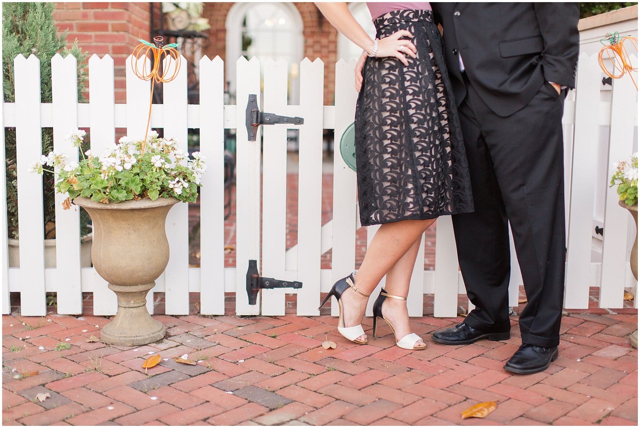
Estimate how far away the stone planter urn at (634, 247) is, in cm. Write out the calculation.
Opposite edges: (621, 200), (636, 280)
Physical span ≈ 37.9 cm
Apparent span = √((636 − 621)² + (280 − 200)²) = 81 px
Focal length ≈ 630 px
Depth = focal length × physical span ÷ apparent span = 630 × 37.9 ÷ 81 = 294.8 cm
